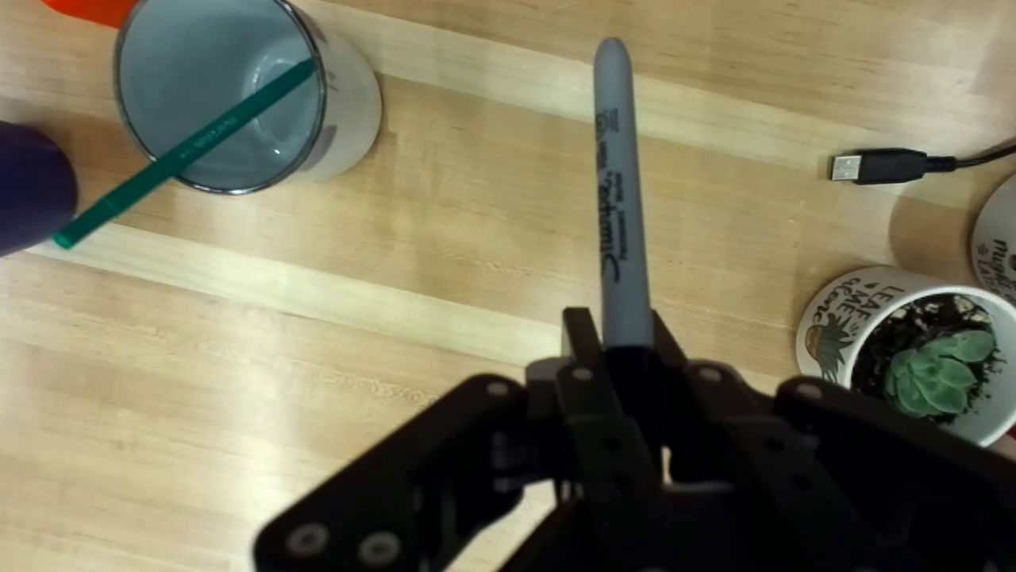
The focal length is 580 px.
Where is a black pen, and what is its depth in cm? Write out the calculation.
Location: (621, 191)
Endpoints: (598, 193), (641, 191)
Apparent size = sqrt((641 - 598)^2 + (193 - 191)^2) = 43 px
Real size: about 1.1 cm
Depth = focal length * real size / apparent size = 580 * 1.1 / 43 = 14.8 cm
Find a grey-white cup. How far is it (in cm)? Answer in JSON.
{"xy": [340, 111], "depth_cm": 22.0}
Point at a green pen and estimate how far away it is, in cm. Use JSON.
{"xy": [182, 154], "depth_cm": 20.3}
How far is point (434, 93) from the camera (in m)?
0.290
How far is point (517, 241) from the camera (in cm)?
30.6
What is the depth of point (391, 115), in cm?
29.3
